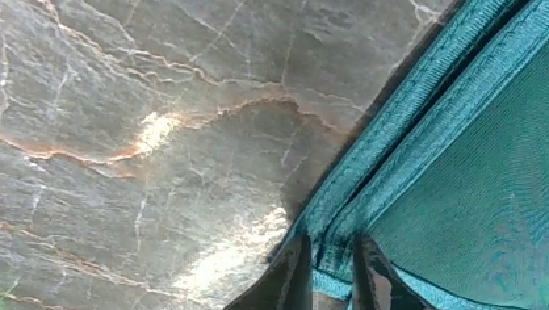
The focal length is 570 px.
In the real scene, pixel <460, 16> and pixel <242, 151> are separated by 2.2 inches, point to point.
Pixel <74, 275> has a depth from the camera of 6.4 inches.
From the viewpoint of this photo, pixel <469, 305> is 6.7 inches away.
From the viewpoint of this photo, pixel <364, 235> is 5.6 inches away.
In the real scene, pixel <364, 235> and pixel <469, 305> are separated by 2.2 inches, point to point.
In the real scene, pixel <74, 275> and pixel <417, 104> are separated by 4.2 inches, point to point.
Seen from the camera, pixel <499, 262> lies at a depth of 6.2 inches.
